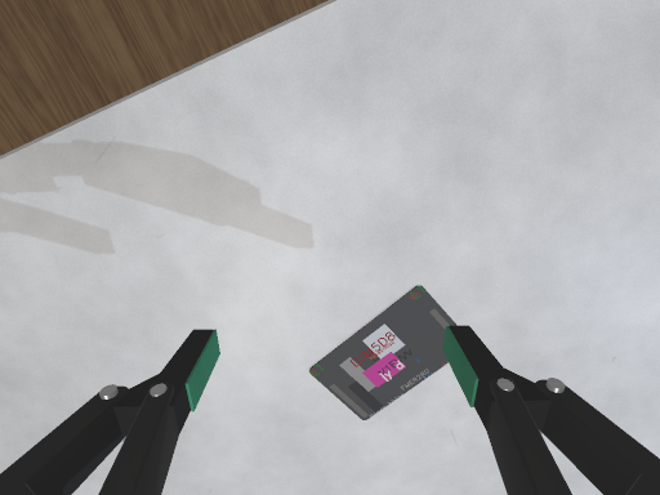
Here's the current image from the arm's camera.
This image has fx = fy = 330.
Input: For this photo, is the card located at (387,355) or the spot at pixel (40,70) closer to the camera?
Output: the card located at (387,355)
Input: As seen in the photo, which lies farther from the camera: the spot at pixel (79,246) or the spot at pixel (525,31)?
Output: the spot at pixel (79,246)
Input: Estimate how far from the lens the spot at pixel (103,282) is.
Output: about 182mm
